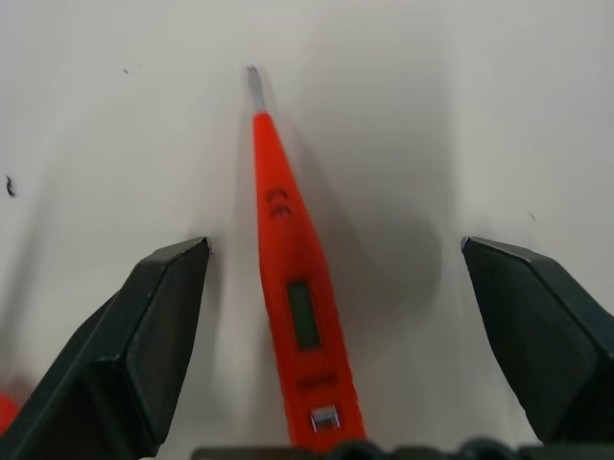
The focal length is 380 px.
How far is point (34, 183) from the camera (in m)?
0.11
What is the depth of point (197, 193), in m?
0.11
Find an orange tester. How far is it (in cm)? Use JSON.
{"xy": [293, 307], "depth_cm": 9.0}
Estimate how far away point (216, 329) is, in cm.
9.7
